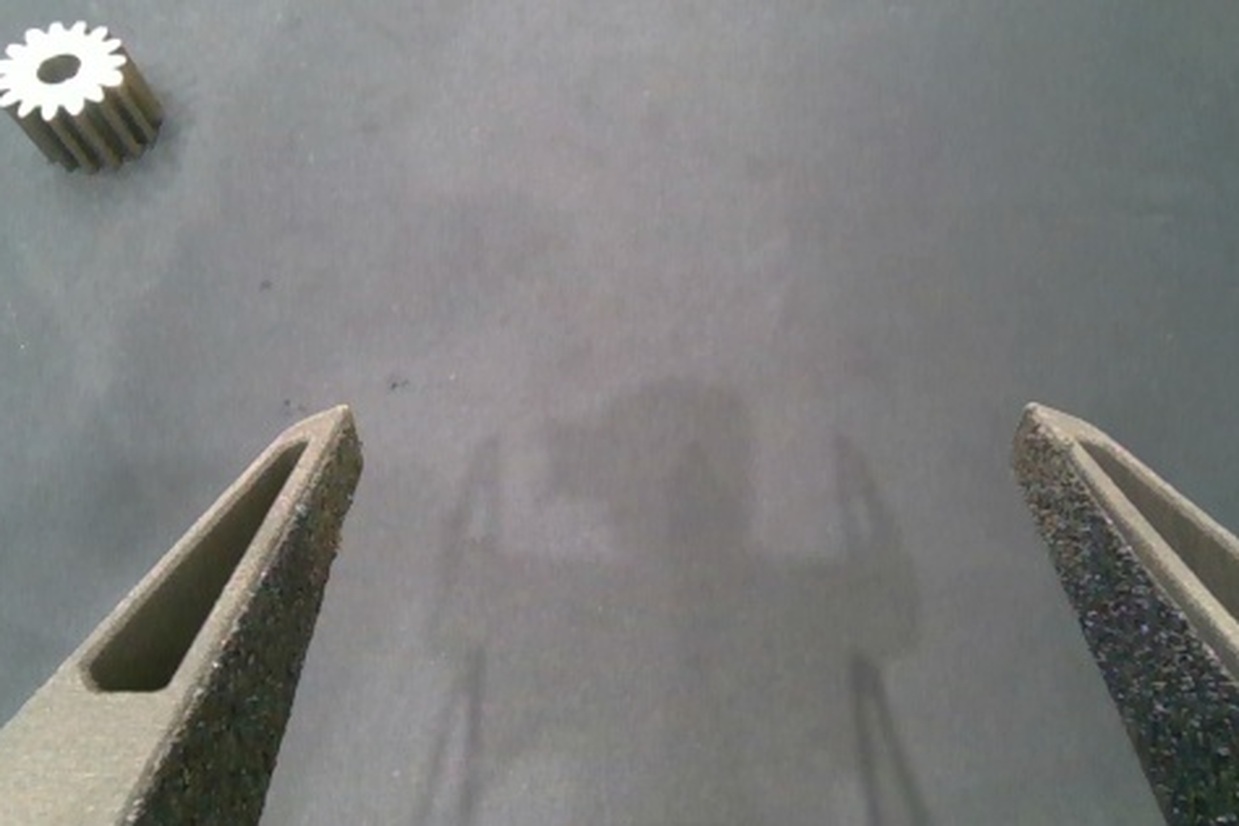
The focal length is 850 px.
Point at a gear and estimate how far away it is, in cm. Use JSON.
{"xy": [69, 87], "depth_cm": 27.0}
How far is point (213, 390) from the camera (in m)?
0.256
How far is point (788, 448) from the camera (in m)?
0.247
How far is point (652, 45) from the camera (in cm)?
30.7
